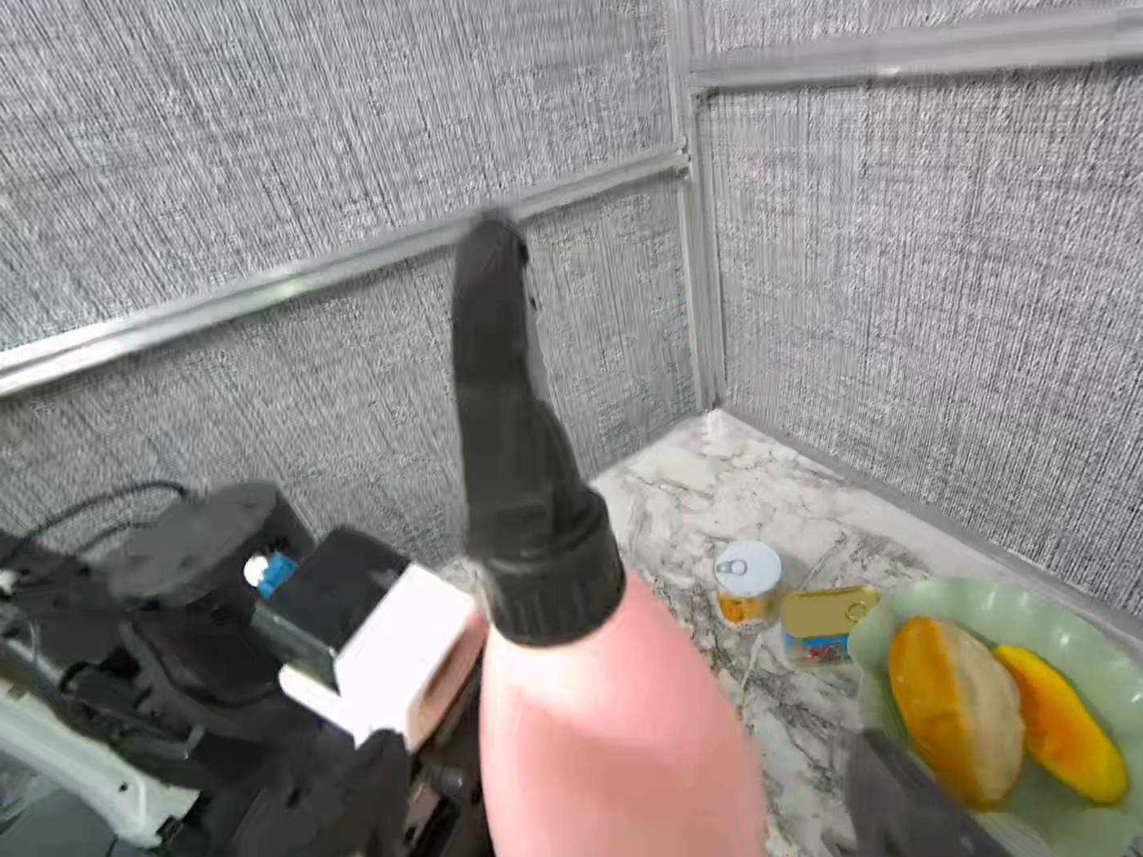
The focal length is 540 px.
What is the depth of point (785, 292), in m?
0.776
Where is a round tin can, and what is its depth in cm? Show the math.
Location: (750, 564)
Opposite edges: (718, 584), (780, 578)
Size in the image = sqrt((780 - 718)^2 + (584 - 578)^2) = 62 px
Physical size: about 6.6 cm
Depth = focal length * physical size / size in the image = 540 * 6.6 / 62 = 57.5 cm
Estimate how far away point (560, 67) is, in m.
0.667
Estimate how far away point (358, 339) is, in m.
0.657
